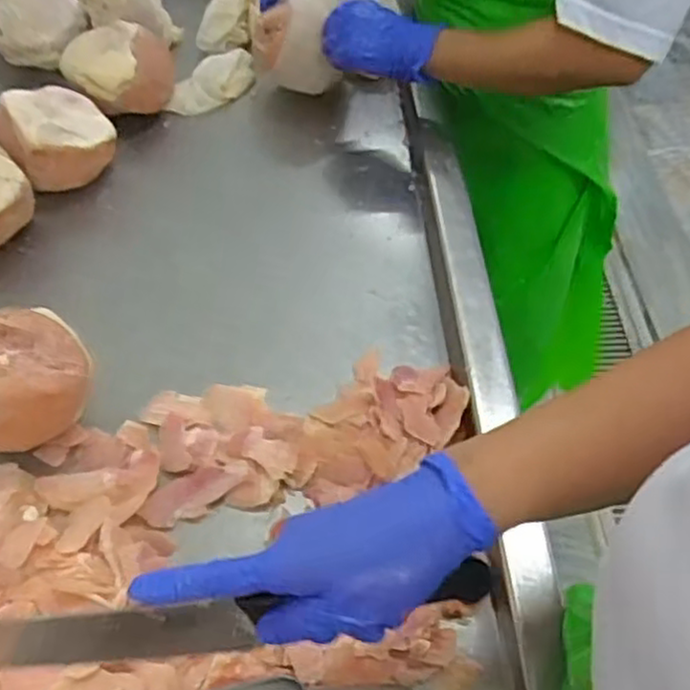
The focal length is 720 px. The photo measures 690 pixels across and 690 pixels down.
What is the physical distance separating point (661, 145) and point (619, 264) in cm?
44.0

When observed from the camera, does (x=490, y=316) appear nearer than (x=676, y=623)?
No

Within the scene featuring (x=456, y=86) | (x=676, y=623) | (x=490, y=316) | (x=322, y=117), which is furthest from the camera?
(x=322, y=117)

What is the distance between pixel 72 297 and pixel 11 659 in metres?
0.437

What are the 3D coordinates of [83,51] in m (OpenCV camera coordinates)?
(-0.332, -0.368, 0.916)

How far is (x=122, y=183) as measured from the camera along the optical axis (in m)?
0.860

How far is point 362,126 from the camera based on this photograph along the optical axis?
902 mm

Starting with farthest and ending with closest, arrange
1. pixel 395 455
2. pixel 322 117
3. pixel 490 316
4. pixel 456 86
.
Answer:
1. pixel 322 117
2. pixel 456 86
3. pixel 490 316
4. pixel 395 455

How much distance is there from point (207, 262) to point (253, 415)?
0.727 feet

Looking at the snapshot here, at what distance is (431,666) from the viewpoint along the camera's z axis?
50.4 cm

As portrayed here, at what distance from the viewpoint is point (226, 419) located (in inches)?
25.40

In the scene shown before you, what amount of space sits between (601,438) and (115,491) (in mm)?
391

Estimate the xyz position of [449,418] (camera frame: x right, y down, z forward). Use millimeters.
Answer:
(85, 63, 612)

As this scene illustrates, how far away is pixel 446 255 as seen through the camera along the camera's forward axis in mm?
707

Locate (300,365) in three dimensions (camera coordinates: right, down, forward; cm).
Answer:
(-4.5, 2.1, 70.0)

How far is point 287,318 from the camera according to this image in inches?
29.36

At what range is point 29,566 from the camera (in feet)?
1.726

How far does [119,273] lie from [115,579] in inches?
13.99

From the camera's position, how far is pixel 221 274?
2.550 ft

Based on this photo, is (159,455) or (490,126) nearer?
(159,455)

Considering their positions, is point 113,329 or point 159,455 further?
point 113,329

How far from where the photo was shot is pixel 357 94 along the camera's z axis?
936 millimetres

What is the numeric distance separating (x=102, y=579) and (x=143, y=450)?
0.120 metres
